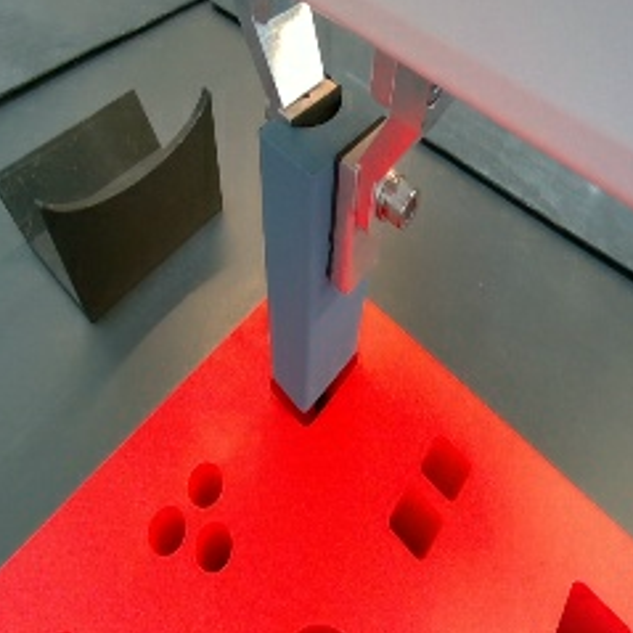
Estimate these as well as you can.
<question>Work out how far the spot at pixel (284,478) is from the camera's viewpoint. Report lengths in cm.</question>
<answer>17.7 centimeters</answer>
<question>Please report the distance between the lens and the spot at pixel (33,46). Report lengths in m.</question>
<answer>0.415 meters</answer>
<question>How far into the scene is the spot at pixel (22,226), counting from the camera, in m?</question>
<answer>0.284 meters</answer>
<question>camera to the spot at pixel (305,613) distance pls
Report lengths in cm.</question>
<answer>15.3 centimeters</answer>
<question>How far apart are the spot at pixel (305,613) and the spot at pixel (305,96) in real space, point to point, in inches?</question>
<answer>5.4 inches</answer>
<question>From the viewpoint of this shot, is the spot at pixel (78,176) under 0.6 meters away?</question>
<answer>Yes</answer>
